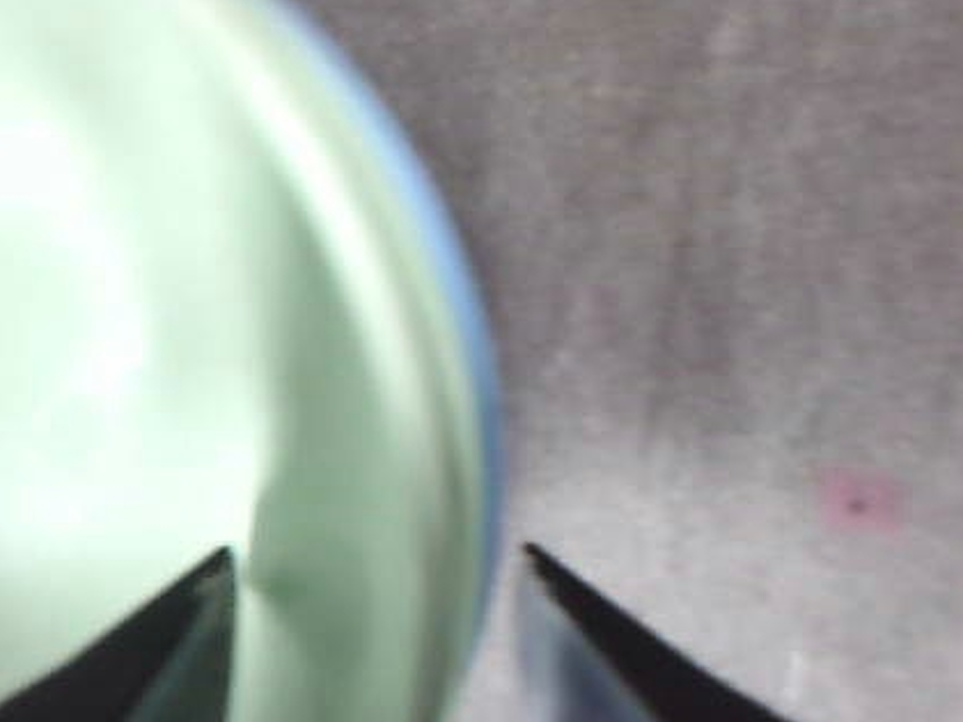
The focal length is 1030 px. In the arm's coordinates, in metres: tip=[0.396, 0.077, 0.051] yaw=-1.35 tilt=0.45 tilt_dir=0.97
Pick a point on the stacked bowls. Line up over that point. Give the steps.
Stacked bowls: pixel (44, 328)
Spot straight below the gripper: (404, 553)
Error right in the picture ≈ -0.065 m
Error up in the picture ≈ 0.030 m
Picture right, in the arm's axes = (cos(yaw), sin(yaw)) = (cos(-1.35), sin(-1.35)) = (0.219, -0.976)
Picture up, in the arm's axes = (-sin(yaw), cos(yaw)) = (0.976, 0.219)
Move = error right × picture right + error up × picture up = -0.065 × (0.219, -0.976) + 0.030 × (0.976, 0.219) = (0.015, 0.070) m
Target = tip + move = (0.396, 0.077) + (0.015, 0.070) = (0.411, 0.147) m
Distance to move = √(0.015² + 0.070²) = 0.072 m
Lined up to begin with (within 0.02 m)? 0.072 ≥ 0.02, so no
